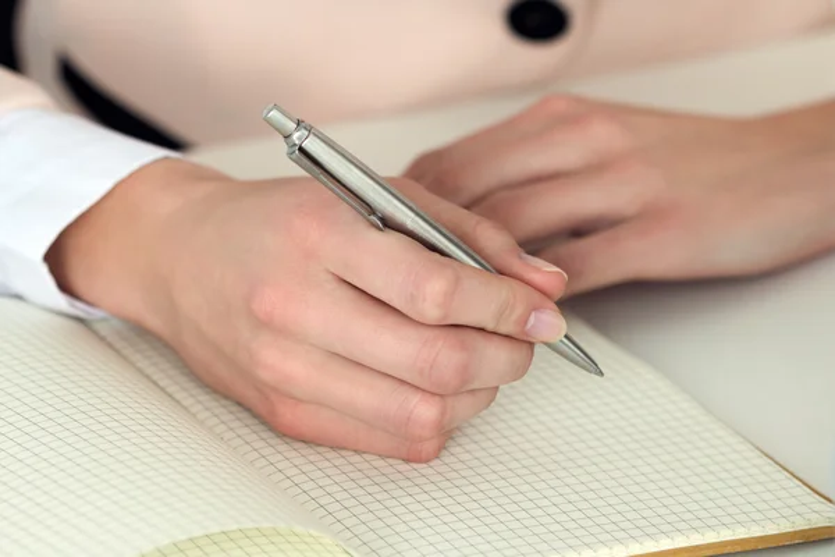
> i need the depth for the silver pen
52.9 cm
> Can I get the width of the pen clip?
0.3 cm
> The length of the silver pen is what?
12.5 cm
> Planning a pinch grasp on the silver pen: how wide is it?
1.2 cm
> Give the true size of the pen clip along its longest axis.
3.6 cm
